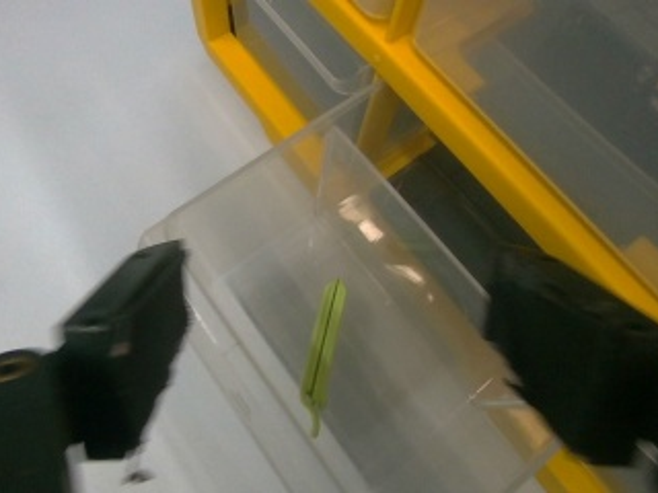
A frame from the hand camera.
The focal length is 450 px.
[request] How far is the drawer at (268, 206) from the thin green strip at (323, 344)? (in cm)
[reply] About 6.7 cm, straight-line.
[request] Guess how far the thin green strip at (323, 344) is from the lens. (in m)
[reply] About 0.201 m.
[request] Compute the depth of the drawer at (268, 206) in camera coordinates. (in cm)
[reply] About 18.4 cm from the camera.
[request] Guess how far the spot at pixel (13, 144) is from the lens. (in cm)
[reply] Roughly 24.8 cm from the viewpoint.
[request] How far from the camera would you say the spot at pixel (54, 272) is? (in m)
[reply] 0.225 m from the camera.
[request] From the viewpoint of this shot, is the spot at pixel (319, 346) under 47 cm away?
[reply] Yes.
